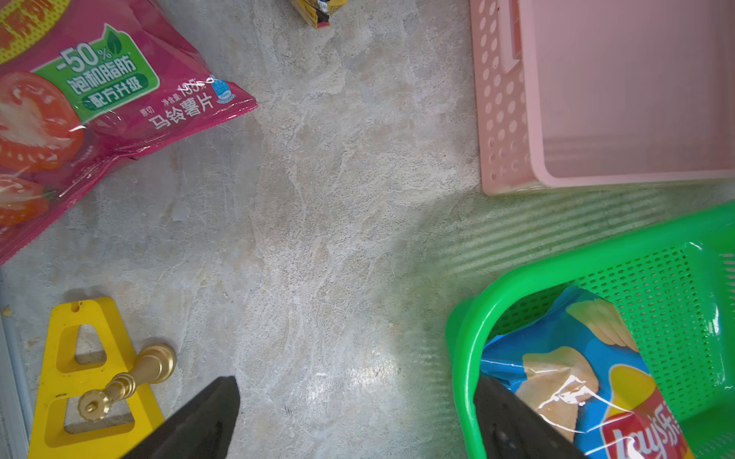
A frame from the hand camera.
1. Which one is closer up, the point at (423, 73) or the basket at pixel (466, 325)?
the basket at pixel (466, 325)
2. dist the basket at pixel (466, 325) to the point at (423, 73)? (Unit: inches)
8.9 inches
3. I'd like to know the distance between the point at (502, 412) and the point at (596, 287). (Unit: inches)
10.7 inches
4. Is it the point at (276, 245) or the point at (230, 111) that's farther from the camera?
the point at (276, 245)
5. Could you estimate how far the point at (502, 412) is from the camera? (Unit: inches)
2.9 inches
